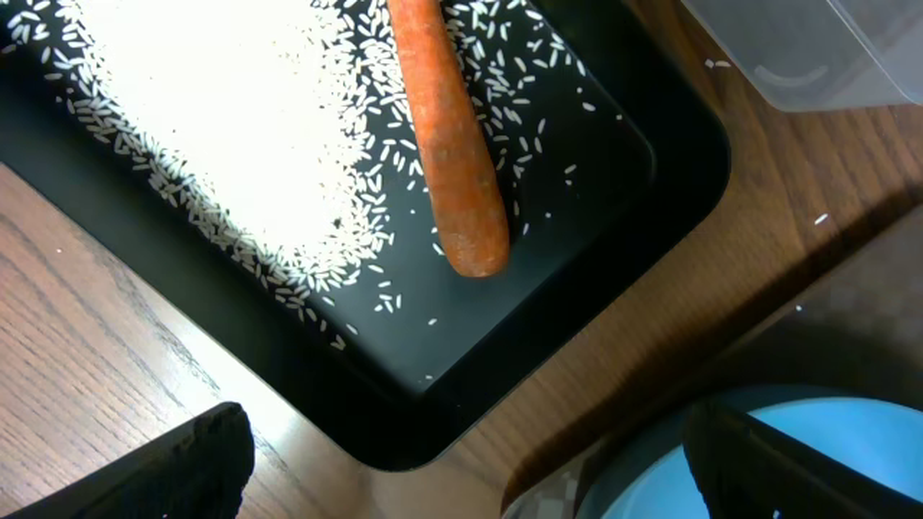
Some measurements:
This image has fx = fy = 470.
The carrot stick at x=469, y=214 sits one hundred millimetres from the gripper's fingertips.
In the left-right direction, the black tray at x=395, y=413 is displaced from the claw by thirty-two millimetres left.
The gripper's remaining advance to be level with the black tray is ninety-four millimetres.
